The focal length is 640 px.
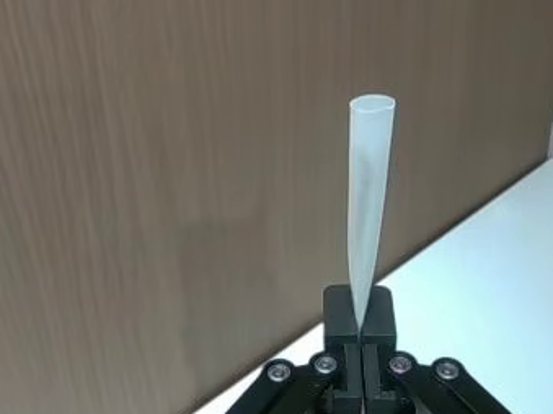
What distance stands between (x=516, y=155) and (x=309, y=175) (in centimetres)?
36.4

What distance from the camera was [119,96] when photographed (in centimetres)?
34.4

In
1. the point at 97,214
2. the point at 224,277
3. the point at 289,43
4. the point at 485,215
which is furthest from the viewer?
the point at 485,215

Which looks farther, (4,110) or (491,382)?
(491,382)

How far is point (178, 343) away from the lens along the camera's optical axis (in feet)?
1.463

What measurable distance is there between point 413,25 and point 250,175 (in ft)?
0.614

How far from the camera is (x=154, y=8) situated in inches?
13.29

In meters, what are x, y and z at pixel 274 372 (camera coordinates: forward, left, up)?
(0.160, 0.000, -0.040)

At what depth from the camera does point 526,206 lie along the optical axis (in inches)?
27.68

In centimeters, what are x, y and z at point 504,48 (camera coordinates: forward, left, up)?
(61.6, -22.8, 15.9)

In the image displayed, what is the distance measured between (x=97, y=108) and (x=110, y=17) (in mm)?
47

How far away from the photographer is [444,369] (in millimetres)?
157

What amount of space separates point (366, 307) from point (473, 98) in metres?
0.491

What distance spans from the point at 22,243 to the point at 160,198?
8.2 centimetres

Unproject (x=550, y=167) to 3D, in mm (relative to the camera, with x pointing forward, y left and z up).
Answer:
(777, -344, 50)

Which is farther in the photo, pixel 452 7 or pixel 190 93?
pixel 452 7

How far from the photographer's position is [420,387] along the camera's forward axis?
15.3 centimetres

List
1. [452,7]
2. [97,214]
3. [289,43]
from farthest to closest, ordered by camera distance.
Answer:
[452,7], [289,43], [97,214]

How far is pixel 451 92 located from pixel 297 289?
0.752 ft

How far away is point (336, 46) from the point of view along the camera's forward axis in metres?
0.445

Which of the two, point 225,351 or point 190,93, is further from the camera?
point 225,351

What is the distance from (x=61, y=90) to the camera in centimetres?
32.0

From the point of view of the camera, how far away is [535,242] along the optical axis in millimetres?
644
